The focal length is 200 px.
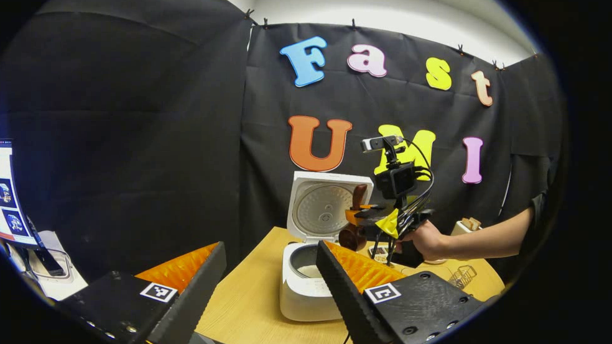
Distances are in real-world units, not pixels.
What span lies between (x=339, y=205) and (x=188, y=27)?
92.6cm

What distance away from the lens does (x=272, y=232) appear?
85.3cm

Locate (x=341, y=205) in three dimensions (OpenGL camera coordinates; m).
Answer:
(0.101, -0.108, -0.546)

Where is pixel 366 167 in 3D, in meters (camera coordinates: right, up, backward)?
(0.295, 0.019, -0.945)

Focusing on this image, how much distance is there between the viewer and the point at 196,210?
74.4 centimetres

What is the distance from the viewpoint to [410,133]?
89.7 centimetres

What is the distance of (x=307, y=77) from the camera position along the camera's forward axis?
908 mm

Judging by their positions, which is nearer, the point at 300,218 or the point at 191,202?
the point at 300,218

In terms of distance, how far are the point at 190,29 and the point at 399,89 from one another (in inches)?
40.22

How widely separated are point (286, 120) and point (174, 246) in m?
0.85

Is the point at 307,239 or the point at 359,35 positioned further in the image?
the point at 359,35

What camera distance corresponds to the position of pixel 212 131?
0.77 m

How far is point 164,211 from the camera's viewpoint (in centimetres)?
59.6

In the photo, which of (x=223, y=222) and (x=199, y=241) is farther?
(x=223, y=222)

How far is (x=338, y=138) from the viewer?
0.94m

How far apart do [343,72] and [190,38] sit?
745 millimetres

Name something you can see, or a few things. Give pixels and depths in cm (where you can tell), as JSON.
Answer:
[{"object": "table", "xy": [249, 311]}, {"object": "lit monitor", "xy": [0, 196]}, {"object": "wire basket", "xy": [463, 275]}, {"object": "white rice cooker", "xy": [300, 295], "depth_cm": 30.0}]

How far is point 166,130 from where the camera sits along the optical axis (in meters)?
0.56
